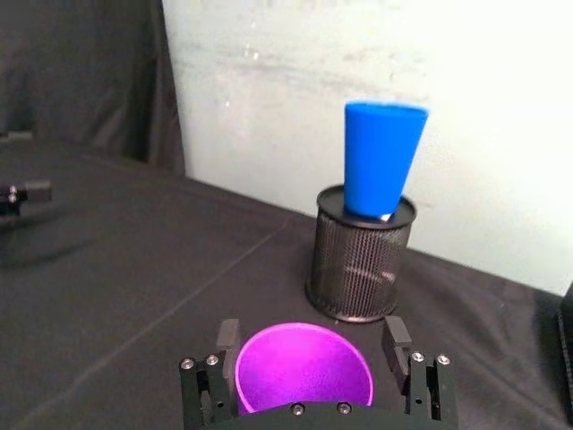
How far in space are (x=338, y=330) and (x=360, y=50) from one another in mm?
530

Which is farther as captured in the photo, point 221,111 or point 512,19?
point 221,111

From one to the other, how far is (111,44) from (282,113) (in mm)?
401

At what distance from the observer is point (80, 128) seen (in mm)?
765

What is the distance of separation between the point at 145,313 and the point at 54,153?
524 mm

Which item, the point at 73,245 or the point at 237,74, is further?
the point at 237,74

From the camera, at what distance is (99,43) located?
2.434ft

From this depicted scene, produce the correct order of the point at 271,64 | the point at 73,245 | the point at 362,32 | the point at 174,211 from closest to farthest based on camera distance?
the point at 73,245, the point at 174,211, the point at 362,32, the point at 271,64

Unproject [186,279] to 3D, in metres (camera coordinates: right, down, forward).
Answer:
(-0.098, 0.063, 0.347)

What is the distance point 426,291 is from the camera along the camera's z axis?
1.161 feet

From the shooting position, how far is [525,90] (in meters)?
0.524

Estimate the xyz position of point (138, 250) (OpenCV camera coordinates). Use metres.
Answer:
(-0.164, 0.039, 0.390)

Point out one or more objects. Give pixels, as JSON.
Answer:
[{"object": "purple cup", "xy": [303, 367]}]

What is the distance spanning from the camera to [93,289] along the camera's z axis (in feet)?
1.067

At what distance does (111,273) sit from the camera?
0.349 metres

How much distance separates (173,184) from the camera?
1.844 feet

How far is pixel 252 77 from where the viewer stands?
790mm

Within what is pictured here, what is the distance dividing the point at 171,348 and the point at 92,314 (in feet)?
0.270
